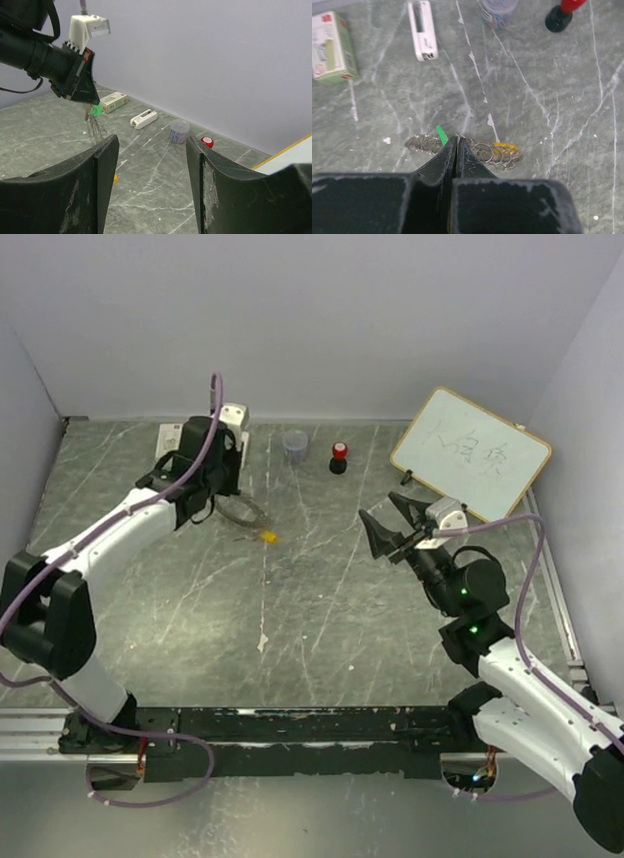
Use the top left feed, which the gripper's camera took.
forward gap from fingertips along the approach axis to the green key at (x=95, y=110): 19.9 cm
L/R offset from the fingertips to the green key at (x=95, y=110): 14.1 cm to the left
